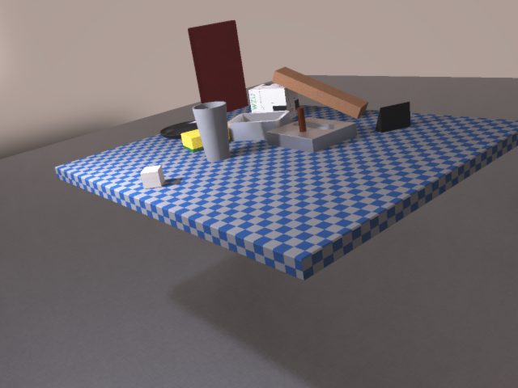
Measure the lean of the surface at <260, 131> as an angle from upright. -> 0°
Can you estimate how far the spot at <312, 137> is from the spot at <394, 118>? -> 7.3 inches
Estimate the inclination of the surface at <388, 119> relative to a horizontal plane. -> 90°
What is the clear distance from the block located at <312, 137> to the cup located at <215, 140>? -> 3.4 inches
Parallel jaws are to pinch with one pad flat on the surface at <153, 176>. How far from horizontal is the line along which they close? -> 1°
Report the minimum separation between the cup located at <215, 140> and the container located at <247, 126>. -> 3.5 inches
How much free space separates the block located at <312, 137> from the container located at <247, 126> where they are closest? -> 0.3 inches
